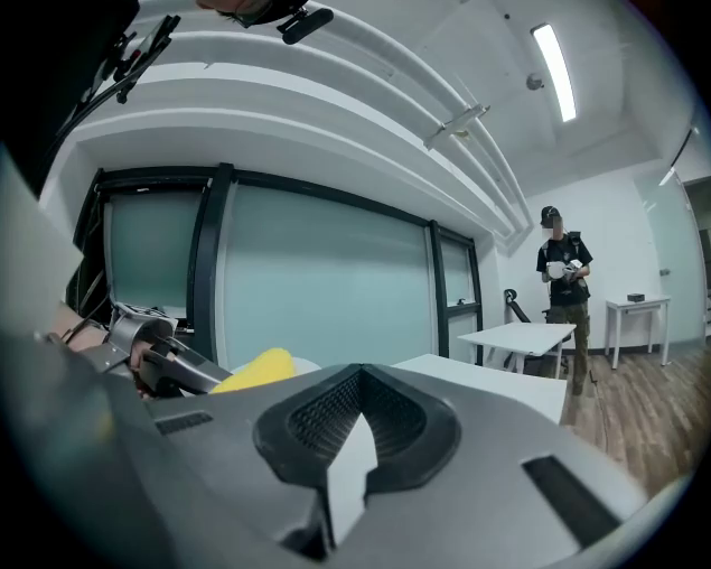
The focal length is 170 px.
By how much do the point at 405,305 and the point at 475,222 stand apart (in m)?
1.130

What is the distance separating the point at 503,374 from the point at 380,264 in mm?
927

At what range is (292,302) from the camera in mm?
855

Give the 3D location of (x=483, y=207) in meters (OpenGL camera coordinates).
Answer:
(1.375, 0.827, -1.472)

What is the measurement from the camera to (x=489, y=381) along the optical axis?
409 millimetres

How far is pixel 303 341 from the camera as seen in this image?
858 mm

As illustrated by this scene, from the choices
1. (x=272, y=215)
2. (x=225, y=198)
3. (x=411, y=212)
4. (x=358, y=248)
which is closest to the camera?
(x=225, y=198)

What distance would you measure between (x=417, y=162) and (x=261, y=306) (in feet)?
4.303

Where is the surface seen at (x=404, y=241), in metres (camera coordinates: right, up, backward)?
(0.402, 0.352, -1.327)

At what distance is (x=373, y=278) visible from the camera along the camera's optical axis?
1124 mm

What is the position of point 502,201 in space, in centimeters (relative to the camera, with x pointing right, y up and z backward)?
(149.6, 85.1, -129.3)

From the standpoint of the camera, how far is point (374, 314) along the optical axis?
109.7 centimetres

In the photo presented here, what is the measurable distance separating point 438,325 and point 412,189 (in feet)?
3.635

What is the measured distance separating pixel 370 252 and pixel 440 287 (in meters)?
0.704

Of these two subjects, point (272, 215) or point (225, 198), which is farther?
point (272, 215)

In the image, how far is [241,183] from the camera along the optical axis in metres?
0.752

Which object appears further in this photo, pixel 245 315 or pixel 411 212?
pixel 411 212

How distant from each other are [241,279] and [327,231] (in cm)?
55.4

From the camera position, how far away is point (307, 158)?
71.5 centimetres

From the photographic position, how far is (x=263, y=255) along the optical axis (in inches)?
31.68

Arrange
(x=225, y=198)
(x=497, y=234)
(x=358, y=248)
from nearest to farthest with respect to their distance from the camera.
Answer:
(x=225, y=198), (x=358, y=248), (x=497, y=234)

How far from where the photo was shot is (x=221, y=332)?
652mm

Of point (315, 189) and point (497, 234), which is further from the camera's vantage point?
point (497, 234)
